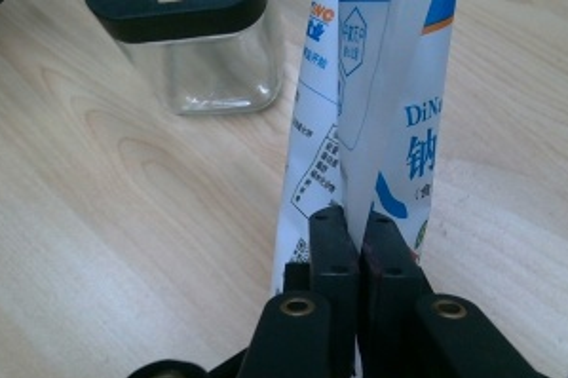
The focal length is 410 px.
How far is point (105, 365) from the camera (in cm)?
20.6
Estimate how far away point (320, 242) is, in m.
0.09
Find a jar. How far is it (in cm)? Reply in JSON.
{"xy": [202, 44], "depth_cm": 17.7}
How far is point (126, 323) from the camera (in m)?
0.21
